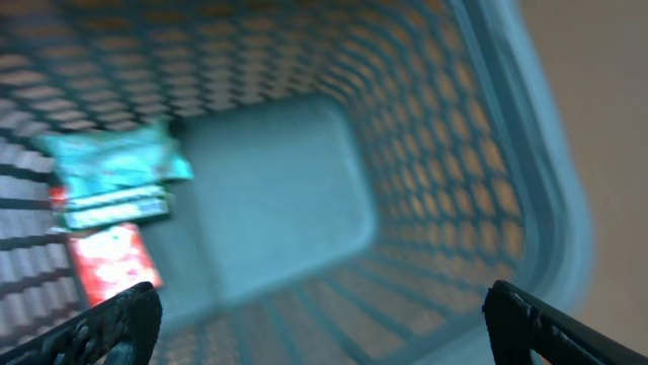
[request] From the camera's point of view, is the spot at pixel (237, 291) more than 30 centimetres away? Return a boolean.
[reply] True
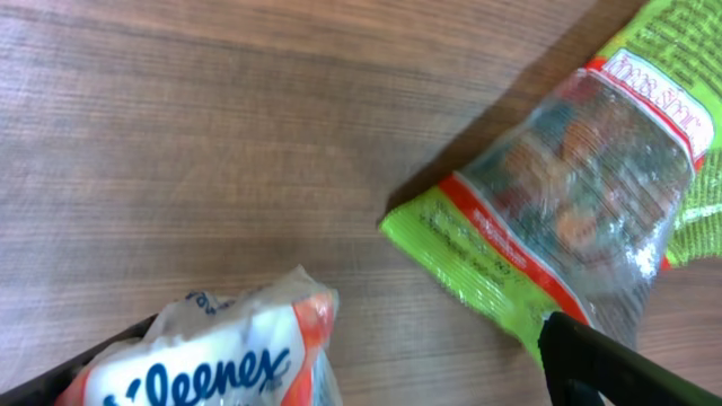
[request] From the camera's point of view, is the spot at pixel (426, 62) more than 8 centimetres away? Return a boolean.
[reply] True
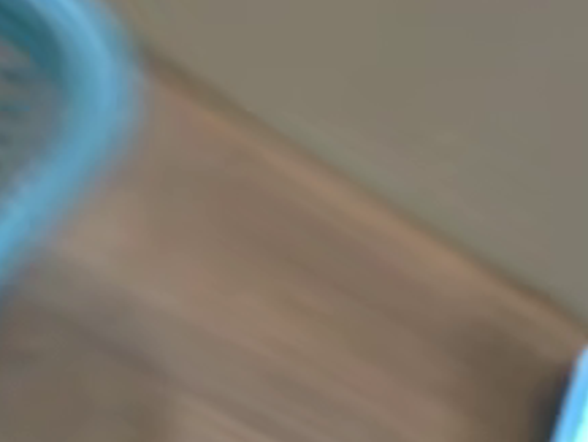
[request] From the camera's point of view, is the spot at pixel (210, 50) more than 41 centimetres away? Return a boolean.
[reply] True
